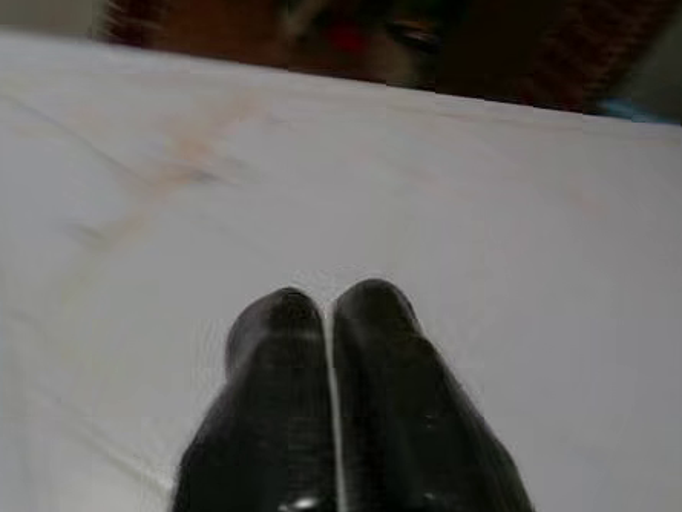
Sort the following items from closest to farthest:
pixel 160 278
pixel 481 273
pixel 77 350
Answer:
1. pixel 77 350
2. pixel 160 278
3. pixel 481 273

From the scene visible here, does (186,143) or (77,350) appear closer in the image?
(77,350)

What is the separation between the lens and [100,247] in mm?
230

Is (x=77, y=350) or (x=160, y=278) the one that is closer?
(x=77, y=350)

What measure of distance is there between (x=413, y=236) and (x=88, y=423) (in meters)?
0.196

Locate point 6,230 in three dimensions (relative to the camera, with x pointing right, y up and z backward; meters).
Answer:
(-0.123, 0.010, -0.218)

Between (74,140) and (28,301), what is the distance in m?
0.100

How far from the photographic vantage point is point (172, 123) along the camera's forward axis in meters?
0.313

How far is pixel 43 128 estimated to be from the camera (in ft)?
0.881

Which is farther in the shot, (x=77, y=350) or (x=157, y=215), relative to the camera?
(x=157, y=215)

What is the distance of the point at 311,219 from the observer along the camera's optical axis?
0.299 metres

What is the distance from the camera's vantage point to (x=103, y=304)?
21.1 centimetres

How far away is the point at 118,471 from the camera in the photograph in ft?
0.555

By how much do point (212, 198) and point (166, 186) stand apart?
21 mm

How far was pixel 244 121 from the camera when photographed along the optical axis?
1.123 ft

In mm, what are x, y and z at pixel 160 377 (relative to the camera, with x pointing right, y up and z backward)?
(-60, -40, -198)

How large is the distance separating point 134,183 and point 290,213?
0.074m

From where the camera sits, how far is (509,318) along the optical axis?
30.7 cm

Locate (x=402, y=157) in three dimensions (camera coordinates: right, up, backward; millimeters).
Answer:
(37, 60, -385)

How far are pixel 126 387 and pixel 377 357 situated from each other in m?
0.141

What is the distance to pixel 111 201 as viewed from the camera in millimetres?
251

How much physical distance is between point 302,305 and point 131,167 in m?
0.207

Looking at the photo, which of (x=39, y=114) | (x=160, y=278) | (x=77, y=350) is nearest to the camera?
(x=77, y=350)
